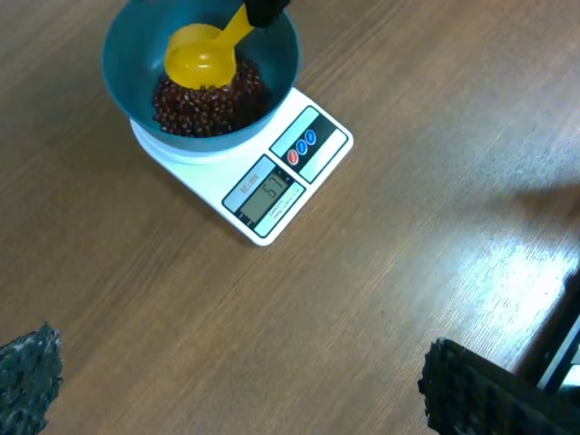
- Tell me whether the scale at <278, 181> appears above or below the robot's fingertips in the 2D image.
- Above.
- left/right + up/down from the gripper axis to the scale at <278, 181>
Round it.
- Right 3 centimetres and down 7 centimetres.
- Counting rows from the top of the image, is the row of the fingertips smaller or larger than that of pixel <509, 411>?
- Smaller.
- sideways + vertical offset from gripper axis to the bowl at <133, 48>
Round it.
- Left 11 centimetres and up 5 centimetres.
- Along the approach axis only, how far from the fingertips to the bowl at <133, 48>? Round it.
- 33 centimetres.
